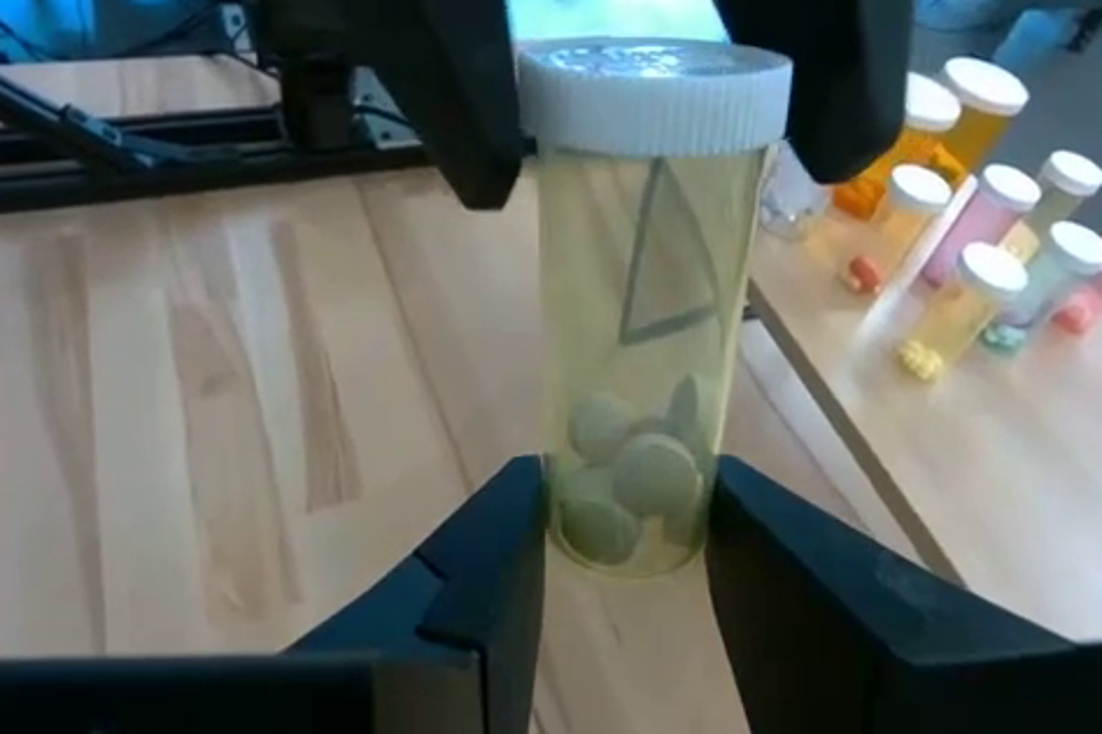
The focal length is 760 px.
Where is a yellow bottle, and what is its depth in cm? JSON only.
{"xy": [933, 108], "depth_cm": 36.6}
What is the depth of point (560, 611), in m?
0.39
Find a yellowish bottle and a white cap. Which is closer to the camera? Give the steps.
Yellowish bottle: at (989, 280), depth ≈ 29.1 cm
White cap: at (984, 85), depth ≈ 39.1 cm
Depths: 29.1 < 39.1
Answer: yellowish bottle
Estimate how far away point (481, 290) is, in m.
0.53
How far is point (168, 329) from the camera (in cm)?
46.5
